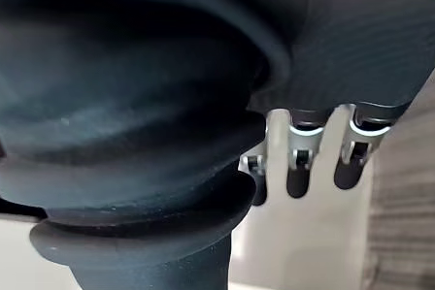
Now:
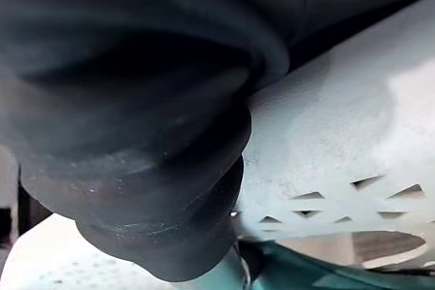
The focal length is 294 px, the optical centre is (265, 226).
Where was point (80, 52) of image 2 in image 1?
on the gripper
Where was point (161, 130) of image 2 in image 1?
on the gripper
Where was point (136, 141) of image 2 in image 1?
on the gripper
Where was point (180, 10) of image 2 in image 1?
on the gripper
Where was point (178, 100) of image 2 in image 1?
on the gripper
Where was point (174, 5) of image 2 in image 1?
on the gripper
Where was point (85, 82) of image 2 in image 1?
on the gripper
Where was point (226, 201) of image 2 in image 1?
on the gripper
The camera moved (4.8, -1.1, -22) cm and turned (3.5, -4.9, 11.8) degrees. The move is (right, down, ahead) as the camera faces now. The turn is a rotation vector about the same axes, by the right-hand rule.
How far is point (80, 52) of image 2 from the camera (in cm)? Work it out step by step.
Same point in image 1: it moves with the camera, so can't triangulate
Depth ≈ 3.6 cm
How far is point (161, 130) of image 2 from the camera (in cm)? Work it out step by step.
Same point in image 1: it moves with the camera, so can't triangulate
Depth ≈ 4.4 cm
